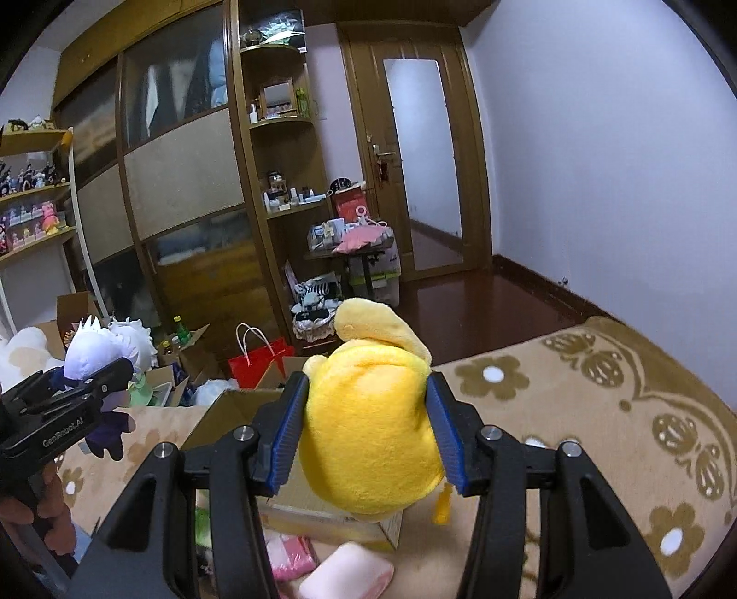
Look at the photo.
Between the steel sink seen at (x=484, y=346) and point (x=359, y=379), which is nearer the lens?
no steel sink in view

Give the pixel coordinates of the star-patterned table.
not found

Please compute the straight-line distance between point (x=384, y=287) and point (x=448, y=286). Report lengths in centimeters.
59.5

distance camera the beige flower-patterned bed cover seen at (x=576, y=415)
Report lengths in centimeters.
29.5

